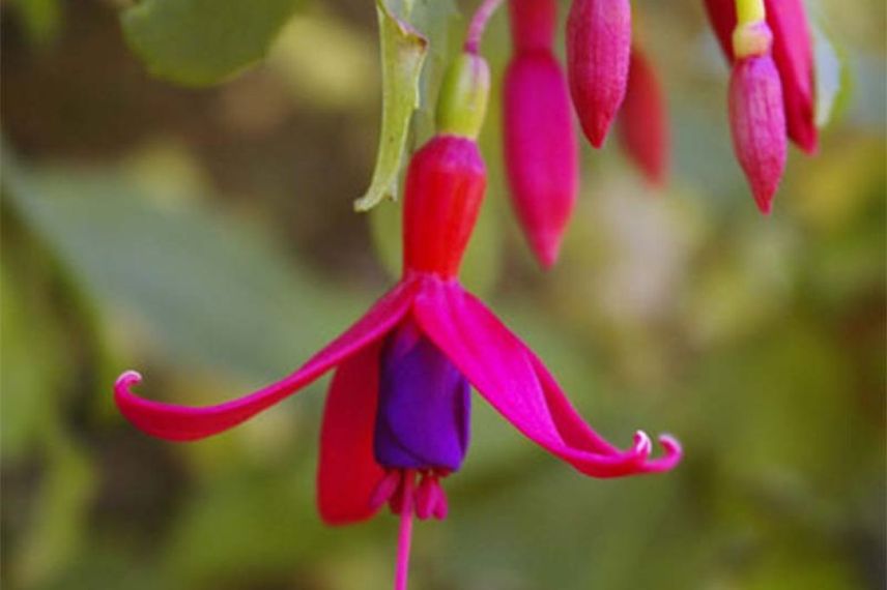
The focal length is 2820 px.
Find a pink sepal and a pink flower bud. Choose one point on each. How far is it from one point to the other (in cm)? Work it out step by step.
Pink sepal: at (265, 396), depth ≈ 27.1 cm
Pink flower bud: at (541, 151), depth ≈ 31.8 cm
Offset across the image ≈ 3.8 cm
Depth offset = 31.8 − 27.1 = 4.7 cm
Straight-line distance = √(offset across the image² + depth offset²) = √(3.8² + 4.7²) = 6.0 cm
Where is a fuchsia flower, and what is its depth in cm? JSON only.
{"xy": [756, 114], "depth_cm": 28.9}
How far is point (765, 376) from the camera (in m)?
0.476
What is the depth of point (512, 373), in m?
0.278
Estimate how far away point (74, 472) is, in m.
0.400
